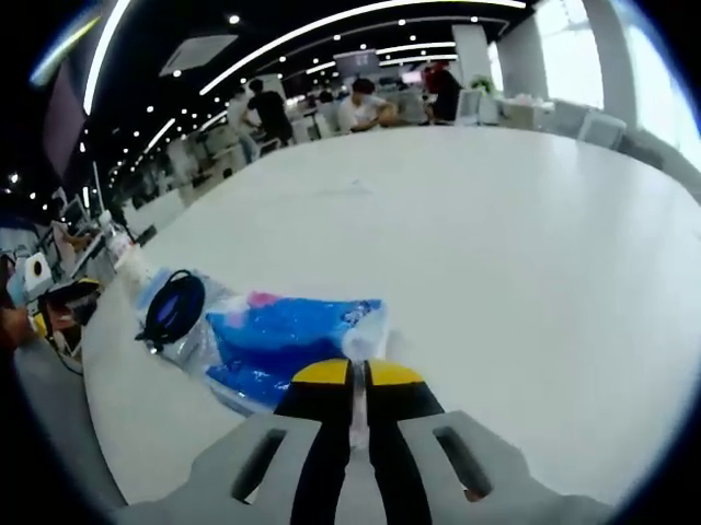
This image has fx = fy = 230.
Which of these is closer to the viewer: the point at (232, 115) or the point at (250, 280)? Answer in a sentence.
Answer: From the camera's viewpoint, the closer of the point at (232, 115) and the point at (250, 280) is the point at (250, 280).
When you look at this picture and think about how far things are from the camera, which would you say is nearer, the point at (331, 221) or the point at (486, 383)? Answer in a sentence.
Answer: In the depth comparison of the point at (331, 221) and the point at (486, 383), the closer one is the point at (486, 383).
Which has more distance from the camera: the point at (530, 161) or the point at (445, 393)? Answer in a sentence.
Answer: Given the point at (445, 393) and the point at (530, 161), the farther one from the lens is the point at (530, 161).
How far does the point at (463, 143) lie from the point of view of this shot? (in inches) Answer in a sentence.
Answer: The point at (463, 143) lies at roughly 20.0 inches from the camera.
